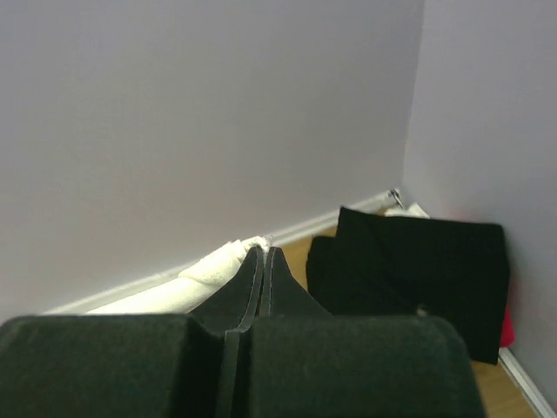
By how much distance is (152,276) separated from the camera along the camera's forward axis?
729mm

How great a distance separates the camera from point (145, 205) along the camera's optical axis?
592 mm

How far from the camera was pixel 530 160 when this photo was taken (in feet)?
1.319

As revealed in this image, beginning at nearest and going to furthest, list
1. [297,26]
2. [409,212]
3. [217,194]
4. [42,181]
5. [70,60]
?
[70,60] → [297,26] → [42,181] → [217,194] → [409,212]

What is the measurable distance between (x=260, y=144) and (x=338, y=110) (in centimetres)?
14.3

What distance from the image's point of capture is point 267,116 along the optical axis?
53.8 centimetres

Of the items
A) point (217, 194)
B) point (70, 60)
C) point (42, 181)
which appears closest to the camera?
point (70, 60)

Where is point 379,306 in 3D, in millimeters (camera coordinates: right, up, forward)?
(146, -143, 507)

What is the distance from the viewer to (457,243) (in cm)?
50.8

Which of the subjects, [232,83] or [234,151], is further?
[234,151]

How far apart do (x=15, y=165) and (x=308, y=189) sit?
1.567 ft

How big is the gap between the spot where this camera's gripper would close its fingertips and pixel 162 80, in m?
0.387

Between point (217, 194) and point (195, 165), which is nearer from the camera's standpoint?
point (195, 165)

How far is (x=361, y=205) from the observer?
0.763m

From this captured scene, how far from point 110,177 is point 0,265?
27.4cm

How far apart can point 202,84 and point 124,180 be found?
0.666 feet

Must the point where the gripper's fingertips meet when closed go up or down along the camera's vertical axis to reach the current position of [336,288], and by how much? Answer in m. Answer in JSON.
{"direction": "down", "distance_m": 0.105}

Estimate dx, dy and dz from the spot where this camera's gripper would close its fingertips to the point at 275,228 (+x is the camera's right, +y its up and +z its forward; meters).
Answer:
(-0.006, -0.019, 0.594)

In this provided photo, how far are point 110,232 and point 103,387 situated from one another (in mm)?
649

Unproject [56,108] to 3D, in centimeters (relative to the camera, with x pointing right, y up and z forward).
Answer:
(-28.9, 13.1, 43.3)

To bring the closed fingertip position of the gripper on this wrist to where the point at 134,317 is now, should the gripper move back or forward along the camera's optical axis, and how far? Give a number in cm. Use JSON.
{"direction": "back", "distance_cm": 11.4}

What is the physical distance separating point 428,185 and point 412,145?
0.266 ft

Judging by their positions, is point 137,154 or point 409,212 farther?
point 409,212

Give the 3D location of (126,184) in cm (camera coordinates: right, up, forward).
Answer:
(-24.9, 4.3, 54.8)

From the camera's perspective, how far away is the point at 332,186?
0.704 m

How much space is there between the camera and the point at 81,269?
2.149 ft

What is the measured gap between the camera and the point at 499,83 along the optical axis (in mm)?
407
